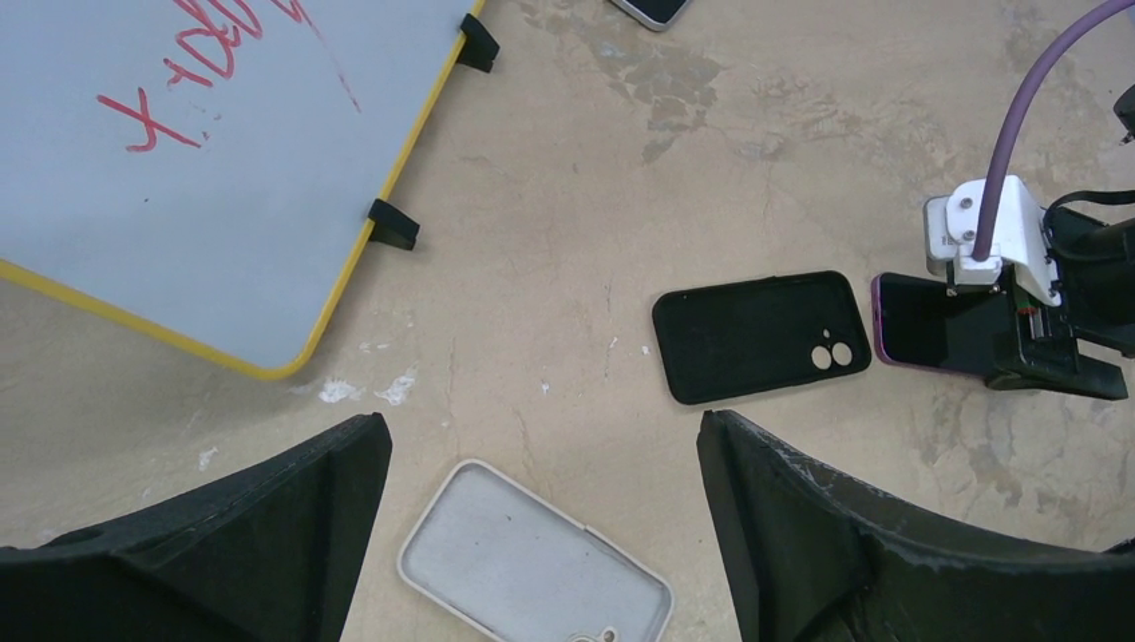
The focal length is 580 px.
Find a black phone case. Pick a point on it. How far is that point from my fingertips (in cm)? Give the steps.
Where the fingertips would meet: at (545, 424), depth ~ 14.8 cm
Black phone case: at (739, 331), depth ~ 39.2 cm
Ahead = object depth - fingertip depth = 39.2 - 14.8 = 24.4 cm
Right of the fingertips ~ 11.9 cm
Down from the fingertips ~ -2.2 cm
Straight-line distance = sqrt(ahead**2 + right**2 + down**2) = sqrt(24.4**2 + 11.9**2 + (-2.2)**2) = 27.2 cm
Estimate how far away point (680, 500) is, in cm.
35.6
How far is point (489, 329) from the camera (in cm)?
36.0
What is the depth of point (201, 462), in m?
0.309
